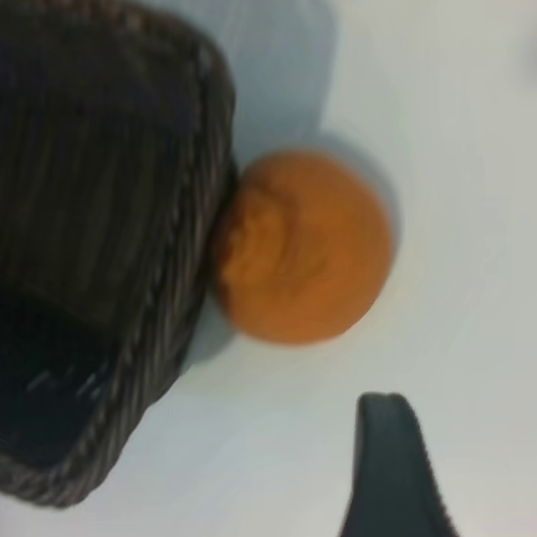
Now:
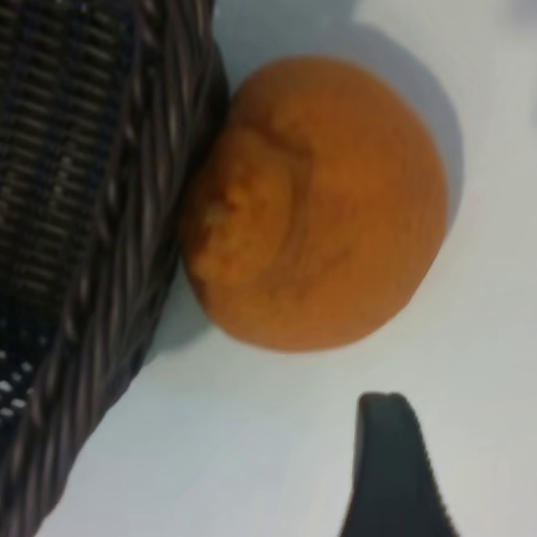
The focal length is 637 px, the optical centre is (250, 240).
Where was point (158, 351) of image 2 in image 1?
[186, 374]
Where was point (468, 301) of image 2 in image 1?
[411, 315]
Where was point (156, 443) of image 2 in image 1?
[185, 449]
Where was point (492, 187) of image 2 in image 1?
[420, 234]
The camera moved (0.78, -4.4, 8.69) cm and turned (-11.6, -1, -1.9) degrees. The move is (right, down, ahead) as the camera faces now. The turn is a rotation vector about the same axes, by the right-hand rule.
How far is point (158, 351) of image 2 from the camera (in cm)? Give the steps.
Match in image 1: (186, 374)
Lens distortion: small
Without the rotation = (186, 374) rotated by (11.6, 1, 1.9) degrees = (196, 241)
Parallax in y = 241 - 351 = -110 px
Pixels from centre = 241 - 240 = 1 px
Depth = (focal length * move down - pixels from centre * move ahead) / parallax = (637 * (-4.4) - 1 * 8.69) / (-110) = (-2802.8 - 8.69) / (-110) = -2811.49 / (-110) = 25.6 cm
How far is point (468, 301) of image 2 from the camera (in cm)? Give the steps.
Match in image 1: (411, 315)
Lens distortion: small
Without the rotation = (411, 315) rotated by (11.6, 1, 1.9) degrees = (422, 191)
Parallax in y = 191 - 301 = -110 px
Pixels from centre = 191 - 240 = -49 px
Depth = (focal length * move down - pixels from centre * move ahead) / parallax = (637 * (-4.4) - (-49) * 8.69) / (-110) = (-2802.8 - (-425.81)) / (-110) = -2376.99 / (-110) = 21.6 cm
